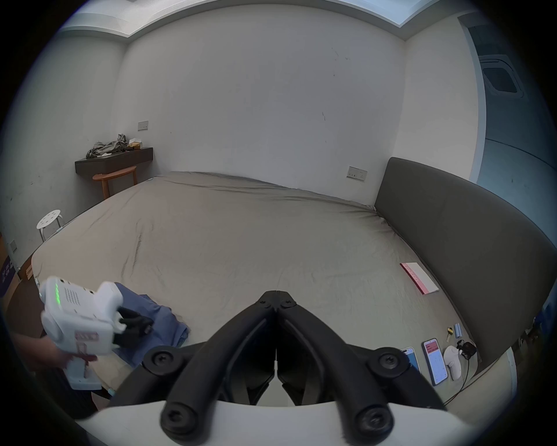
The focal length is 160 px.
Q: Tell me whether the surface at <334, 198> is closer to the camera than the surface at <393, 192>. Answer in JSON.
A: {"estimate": false}
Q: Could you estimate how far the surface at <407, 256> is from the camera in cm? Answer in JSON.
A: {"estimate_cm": 71}
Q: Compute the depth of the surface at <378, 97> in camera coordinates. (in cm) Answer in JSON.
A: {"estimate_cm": 94}
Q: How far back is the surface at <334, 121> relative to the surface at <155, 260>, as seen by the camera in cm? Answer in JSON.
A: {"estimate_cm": 67}
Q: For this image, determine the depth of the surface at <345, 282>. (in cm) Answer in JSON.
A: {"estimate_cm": 51}
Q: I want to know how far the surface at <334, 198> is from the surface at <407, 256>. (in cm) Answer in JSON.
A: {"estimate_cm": 76}
